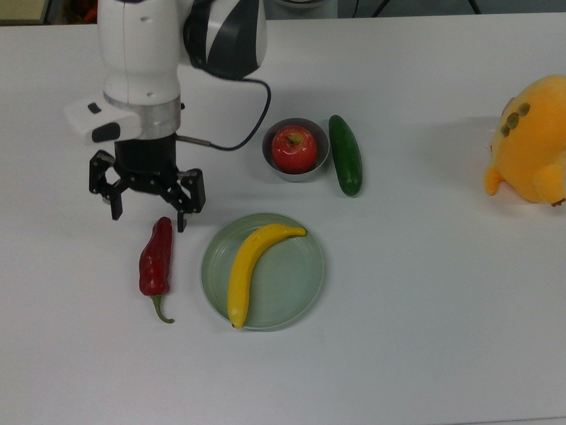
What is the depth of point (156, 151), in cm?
65.5
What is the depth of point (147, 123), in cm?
61.6
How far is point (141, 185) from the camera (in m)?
0.711
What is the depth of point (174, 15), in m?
0.569
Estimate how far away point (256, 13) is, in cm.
63.9
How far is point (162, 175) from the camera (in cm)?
69.7
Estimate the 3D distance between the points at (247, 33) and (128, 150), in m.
0.204
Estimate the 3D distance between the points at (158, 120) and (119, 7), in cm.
13.1
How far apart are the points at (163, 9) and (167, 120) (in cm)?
13.3
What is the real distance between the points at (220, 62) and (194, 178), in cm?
15.7
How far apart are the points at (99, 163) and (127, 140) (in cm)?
8.3
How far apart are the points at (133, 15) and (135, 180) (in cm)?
23.2
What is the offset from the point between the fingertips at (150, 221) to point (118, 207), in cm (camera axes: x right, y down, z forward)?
-3.9, -2.0, -1.4
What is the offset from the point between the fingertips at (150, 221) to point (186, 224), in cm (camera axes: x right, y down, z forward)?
5.6, 0.4, -1.1
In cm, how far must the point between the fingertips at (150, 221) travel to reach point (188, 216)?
6.1
